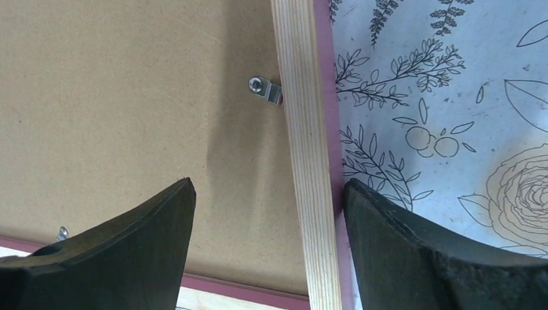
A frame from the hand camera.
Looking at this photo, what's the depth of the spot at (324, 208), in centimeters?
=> 14.2 centimeters.
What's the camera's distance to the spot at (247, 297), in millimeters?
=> 188 millimeters.
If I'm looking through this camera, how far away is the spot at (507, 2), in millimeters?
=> 110 millimeters.
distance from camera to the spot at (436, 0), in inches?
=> 4.6 inches.
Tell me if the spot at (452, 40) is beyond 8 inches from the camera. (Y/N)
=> N.
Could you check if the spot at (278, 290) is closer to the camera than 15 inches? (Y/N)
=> Y.
